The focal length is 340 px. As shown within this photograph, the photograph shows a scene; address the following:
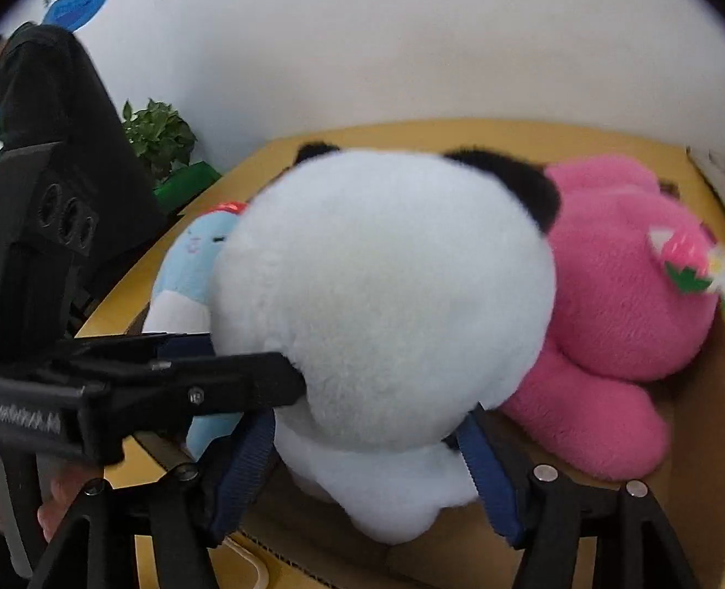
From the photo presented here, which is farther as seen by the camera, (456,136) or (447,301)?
(456,136)

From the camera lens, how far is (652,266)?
0.418ft

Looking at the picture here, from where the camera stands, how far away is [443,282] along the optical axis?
95 millimetres

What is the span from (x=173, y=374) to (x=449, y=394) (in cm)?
8.3

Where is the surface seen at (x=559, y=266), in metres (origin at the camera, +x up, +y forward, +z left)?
(0.018, 0.173, -0.115)

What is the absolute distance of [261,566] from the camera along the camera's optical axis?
0.17 meters

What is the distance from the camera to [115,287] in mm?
583

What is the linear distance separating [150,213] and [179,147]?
50.2 centimetres

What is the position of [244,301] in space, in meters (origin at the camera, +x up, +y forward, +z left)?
(-0.002, 0.106, 0.039)

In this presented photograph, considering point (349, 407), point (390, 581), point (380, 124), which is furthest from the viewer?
point (380, 124)

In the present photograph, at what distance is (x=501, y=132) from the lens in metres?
0.60

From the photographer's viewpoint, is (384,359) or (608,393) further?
(608,393)

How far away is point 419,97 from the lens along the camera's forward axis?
2.342ft

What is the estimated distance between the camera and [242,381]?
0.297ft

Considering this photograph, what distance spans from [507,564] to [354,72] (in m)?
0.93

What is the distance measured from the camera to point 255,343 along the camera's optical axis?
0.346ft

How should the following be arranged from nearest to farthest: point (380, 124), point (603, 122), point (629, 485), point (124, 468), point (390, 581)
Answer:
1. point (629, 485)
2. point (390, 581)
3. point (124, 468)
4. point (603, 122)
5. point (380, 124)

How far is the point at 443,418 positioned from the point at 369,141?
2.410 ft

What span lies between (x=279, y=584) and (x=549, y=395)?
218mm

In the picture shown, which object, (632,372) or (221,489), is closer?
(221,489)

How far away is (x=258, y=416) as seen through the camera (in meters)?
0.10

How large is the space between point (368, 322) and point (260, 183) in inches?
28.58

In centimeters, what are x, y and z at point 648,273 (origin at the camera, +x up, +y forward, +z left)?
(1.4, 13.0, -15.0)
